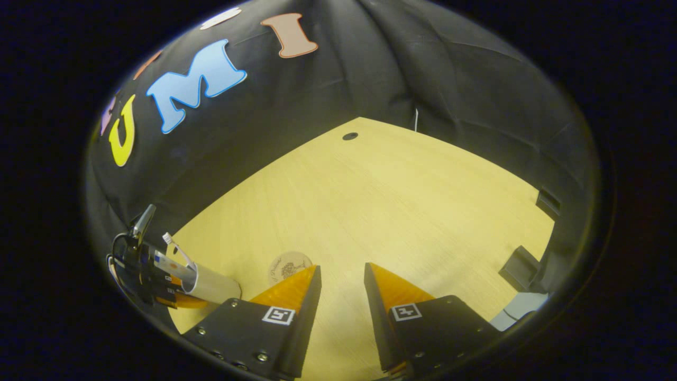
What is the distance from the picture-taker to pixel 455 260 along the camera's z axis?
0.606 ft

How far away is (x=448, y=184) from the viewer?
26.7 cm

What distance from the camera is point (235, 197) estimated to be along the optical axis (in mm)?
544

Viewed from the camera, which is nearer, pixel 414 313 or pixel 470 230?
pixel 414 313

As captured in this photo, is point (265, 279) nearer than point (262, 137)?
Yes

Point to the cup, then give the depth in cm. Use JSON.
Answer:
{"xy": [211, 285], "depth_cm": 19.5}

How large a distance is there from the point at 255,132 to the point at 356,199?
17.46 inches

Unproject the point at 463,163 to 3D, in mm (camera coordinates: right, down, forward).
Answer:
(269, -102, 281)

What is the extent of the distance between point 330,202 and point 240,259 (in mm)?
246

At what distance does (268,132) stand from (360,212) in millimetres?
459

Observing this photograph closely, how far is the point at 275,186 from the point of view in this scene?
1.573 feet

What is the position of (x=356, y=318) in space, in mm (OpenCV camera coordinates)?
(29, 160, 177)

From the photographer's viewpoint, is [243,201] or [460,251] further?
[243,201]

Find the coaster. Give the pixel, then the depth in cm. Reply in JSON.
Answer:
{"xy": [285, 264], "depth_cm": 27.0}

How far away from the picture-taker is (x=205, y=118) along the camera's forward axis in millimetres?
369

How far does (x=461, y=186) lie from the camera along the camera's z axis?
252mm

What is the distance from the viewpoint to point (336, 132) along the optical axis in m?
0.587

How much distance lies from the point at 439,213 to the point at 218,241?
537 mm

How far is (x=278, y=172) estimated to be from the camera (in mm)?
533
